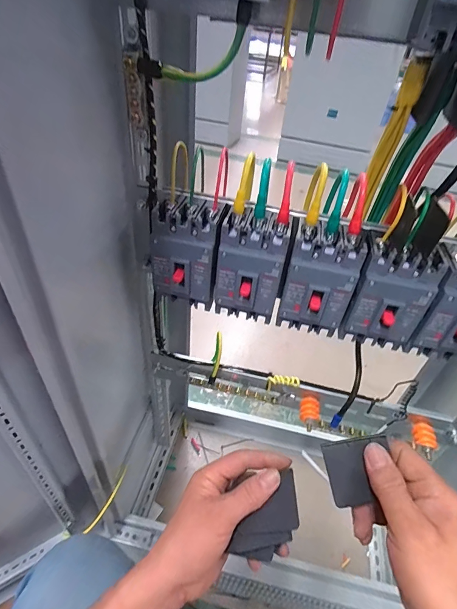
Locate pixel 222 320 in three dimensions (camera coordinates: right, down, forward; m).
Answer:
(-0.021, 0.059, 1.268)

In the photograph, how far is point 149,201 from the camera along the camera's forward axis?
0.44 metres

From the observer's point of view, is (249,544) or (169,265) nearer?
(249,544)

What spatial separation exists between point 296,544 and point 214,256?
2.626ft

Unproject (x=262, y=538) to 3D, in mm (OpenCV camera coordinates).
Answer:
(30, 206, 307)

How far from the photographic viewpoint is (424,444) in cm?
58.0

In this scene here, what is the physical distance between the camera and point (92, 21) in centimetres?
32.4

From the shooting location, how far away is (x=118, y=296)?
519mm

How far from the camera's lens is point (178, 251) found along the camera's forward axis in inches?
15.80

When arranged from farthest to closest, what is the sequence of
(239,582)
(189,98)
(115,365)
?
(239,582), (115,365), (189,98)

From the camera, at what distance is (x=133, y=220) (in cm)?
48.2

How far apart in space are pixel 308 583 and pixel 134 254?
64.2 centimetres

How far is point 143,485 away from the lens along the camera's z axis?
0.85m

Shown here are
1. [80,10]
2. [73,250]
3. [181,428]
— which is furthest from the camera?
[181,428]

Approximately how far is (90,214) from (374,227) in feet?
1.07

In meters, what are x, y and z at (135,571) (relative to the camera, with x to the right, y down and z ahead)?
(-0.079, 0.229, 0.298)

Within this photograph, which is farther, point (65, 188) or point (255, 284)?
point (255, 284)

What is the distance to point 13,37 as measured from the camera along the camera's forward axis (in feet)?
0.74

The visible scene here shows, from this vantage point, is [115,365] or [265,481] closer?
[265,481]

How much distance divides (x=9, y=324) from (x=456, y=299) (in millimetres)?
442

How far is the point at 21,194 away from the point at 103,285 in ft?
0.71

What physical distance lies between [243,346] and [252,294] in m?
0.85

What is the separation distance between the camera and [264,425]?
0.99 meters
